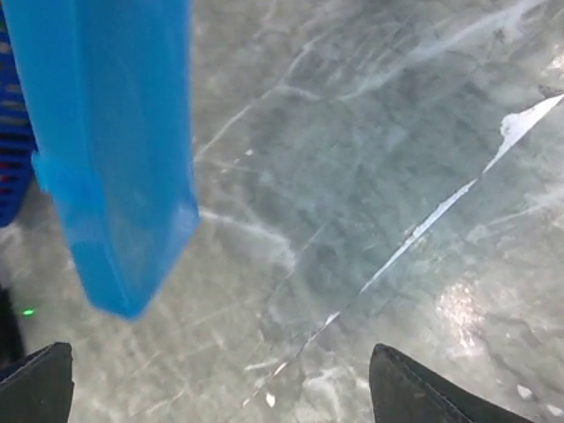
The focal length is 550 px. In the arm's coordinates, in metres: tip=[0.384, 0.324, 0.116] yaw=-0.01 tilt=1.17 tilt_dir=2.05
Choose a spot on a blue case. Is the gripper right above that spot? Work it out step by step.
Blue case: pixel (97, 28)
Where the gripper would land: (412, 351)
Error right in the picture ≈ 0.009 m (measured parallel to the ground, though from here the point appears left of the landing spot)
Error up in the picture ≈ 0.073 m
Picture right, in the arm's axes = (cos(yaw), sin(yaw)) = (cos(-0.01), sin(-0.01)) = (1.000, -0.010)
Picture up, in the arm's axes = (-sin(yaw), cos(yaw)) = (0.010, 1.000)
Move = error right * picture right + error up * picture up = 0.009 * (1.000, -0.010) + 0.073 * (0.010, 1.000) = (0.010, 0.073) m
New position = tip + move = (0.384, 0.324) + (0.010, 0.073) = (0.394, 0.397) m
Length of the move = sqrt(0.010^2 + 0.073^2) = 0.074 m
Lined up (within 0.02 m)? 0.074 >= 0.02, so no
